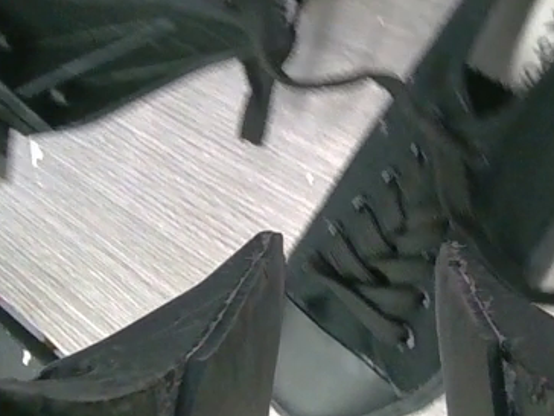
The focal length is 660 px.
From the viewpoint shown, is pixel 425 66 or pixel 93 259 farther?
pixel 93 259

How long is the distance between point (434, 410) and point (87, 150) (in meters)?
0.242

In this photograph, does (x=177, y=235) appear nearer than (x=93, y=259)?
Yes

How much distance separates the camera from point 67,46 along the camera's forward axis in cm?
19.0

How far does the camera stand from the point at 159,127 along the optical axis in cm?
36.2

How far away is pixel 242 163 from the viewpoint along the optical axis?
331 millimetres

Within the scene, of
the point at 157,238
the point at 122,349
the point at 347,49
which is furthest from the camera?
the point at 157,238

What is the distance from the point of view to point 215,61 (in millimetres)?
208

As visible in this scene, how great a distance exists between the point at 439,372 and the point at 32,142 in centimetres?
29.7

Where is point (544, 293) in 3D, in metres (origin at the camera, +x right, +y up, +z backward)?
(0.104, -0.034, -0.247)

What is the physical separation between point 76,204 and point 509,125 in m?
0.283

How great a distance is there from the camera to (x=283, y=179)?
317 millimetres

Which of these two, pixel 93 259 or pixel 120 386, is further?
pixel 93 259

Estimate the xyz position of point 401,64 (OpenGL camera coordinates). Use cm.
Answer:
(5.4, 6.2, -27.7)

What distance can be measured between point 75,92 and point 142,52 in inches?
1.00

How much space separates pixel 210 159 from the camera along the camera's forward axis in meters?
0.343

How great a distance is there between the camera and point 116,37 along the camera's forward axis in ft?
0.622

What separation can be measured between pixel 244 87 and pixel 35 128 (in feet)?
0.452

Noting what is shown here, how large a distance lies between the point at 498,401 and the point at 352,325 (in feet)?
0.595

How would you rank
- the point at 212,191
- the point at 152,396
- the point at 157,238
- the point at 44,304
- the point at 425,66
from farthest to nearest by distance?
the point at 44,304, the point at 157,238, the point at 212,191, the point at 425,66, the point at 152,396

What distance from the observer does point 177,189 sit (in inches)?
14.06

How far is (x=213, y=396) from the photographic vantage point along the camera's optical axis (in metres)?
0.080

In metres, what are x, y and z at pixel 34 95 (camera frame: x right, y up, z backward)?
(-0.068, 0.032, -0.196)
